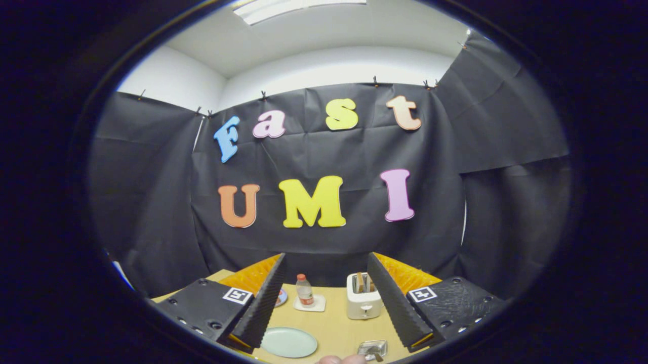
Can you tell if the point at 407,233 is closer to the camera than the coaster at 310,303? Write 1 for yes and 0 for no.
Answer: 0
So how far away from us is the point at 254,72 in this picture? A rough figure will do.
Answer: 140 cm
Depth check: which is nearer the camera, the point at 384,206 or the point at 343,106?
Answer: the point at 384,206
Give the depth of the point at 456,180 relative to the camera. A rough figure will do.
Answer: 74 cm
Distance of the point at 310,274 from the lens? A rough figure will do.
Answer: 80 cm
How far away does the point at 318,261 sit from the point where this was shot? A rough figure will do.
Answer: 81 cm
